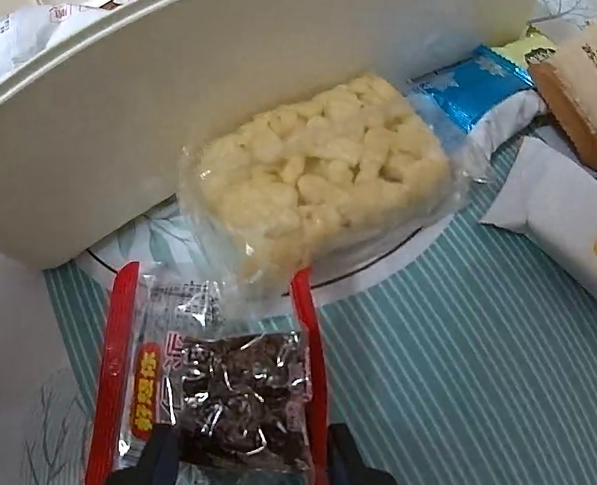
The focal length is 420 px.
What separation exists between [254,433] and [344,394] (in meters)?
0.039

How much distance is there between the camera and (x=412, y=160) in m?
0.139

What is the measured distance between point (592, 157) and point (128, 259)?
0.212 meters

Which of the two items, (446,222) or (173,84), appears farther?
(446,222)

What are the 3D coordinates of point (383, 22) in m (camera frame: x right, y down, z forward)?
(0.034, -0.086, 0.145)

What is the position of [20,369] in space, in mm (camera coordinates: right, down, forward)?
(-111, 47, 136)

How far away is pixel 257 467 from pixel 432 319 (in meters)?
0.078

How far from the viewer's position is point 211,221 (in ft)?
0.445

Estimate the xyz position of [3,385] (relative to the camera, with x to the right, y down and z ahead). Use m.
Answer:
(-0.120, 0.054, 0.133)

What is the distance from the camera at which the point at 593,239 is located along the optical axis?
13.1cm

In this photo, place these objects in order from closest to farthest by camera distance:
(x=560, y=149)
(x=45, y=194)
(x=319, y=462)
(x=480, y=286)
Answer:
(x=319, y=462) → (x=45, y=194) → (x=480, y=286) → (x=560, y=149)

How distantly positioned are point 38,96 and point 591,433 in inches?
8.10

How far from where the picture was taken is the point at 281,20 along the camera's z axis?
12.1cm

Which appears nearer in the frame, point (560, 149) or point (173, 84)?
point (173, 84)

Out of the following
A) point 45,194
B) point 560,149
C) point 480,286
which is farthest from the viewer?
point 560,149

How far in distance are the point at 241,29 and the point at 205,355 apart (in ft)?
0.321

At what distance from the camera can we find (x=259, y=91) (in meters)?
0.142

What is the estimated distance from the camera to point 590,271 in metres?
0.128

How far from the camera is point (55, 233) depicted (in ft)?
0.440

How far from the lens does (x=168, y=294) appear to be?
143 mm

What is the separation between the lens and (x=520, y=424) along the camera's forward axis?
4.72 inches

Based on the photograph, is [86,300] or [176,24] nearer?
[176,24]
